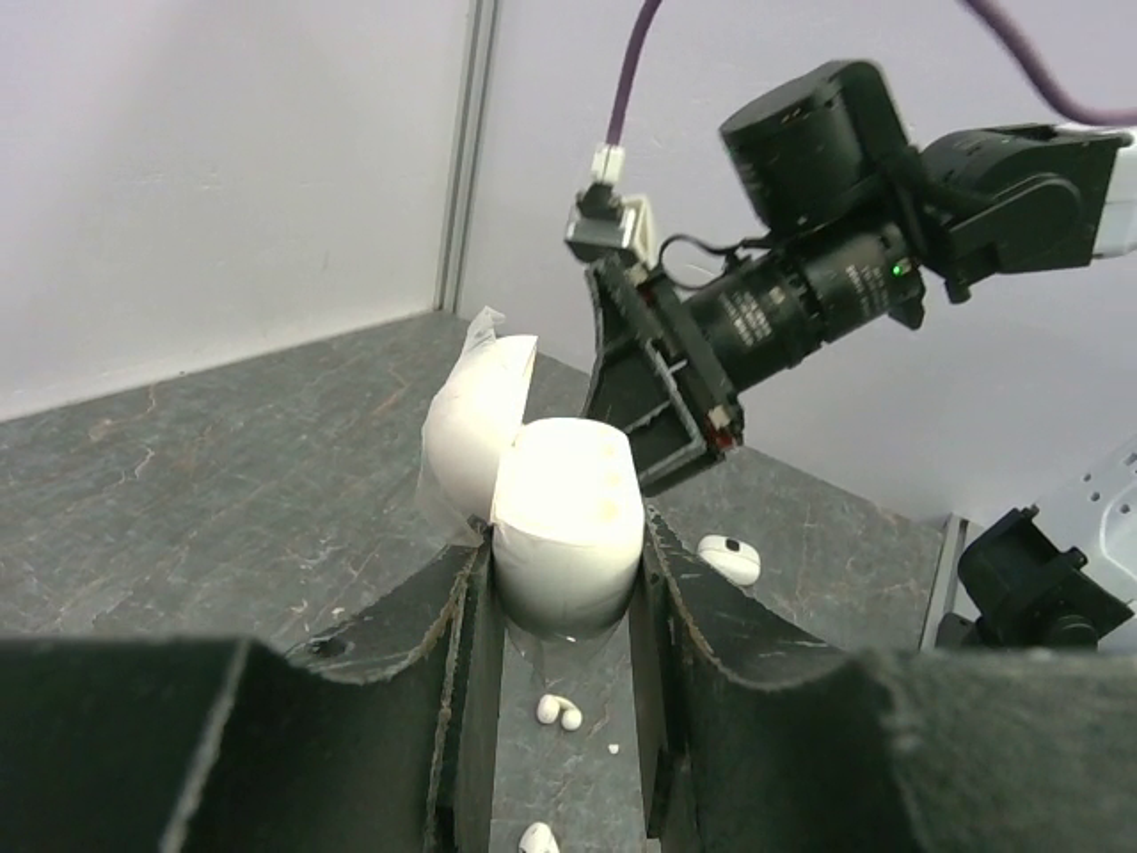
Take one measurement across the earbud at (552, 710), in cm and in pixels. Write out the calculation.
Physical size ≈ 2.9 cm
Endpoints: (537, 706), (581, 718)
Apparent size = √((581 − 537)² + (718 − 706)²) = 46 px
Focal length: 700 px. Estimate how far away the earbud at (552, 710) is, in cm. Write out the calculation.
Depth = focal length × physical size ÷ apparent size = 700 × 2.9 ÷ 46 = 44.1 cm
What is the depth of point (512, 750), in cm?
40.4
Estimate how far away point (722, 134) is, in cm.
29.4
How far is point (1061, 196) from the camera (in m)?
0.283
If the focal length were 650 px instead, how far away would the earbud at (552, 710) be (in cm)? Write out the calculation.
Depth = focal length × physical size ÷ apparent size = 650 × 2.9 ÷ 46 = 41.0 cm
